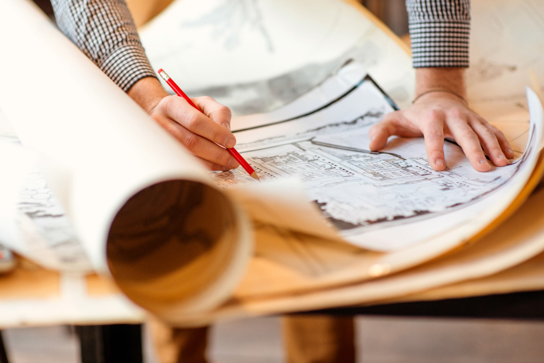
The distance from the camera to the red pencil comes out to 80.4 cm.
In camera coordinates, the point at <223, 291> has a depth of 52.9 cm.
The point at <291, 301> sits 53.7 cm from the camera.
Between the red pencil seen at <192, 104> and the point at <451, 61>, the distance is 40.8 cm.
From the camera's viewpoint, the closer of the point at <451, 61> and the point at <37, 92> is the point at <37, 92>.
